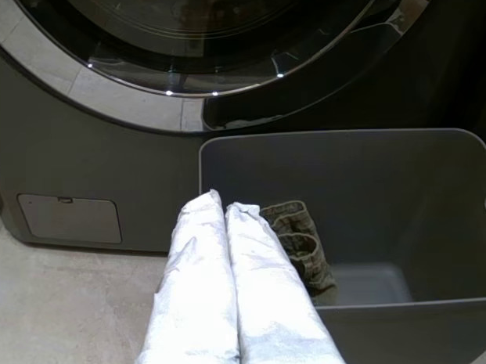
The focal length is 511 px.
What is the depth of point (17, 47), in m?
0.57
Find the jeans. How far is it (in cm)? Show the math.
Position in the image: (301, 242)
Edge pixels: (279, 203), (331, 287)
Size in pixels = sqrt((331 - 279)**2 + (287 - 203)**2) = 99 px
Physical size ~ 13.8 cm
Depth = focal length * physical size / size in pixels = 511 * 13.8 / 99 = 71.2 cm
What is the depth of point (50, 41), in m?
0.56
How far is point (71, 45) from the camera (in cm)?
56.7
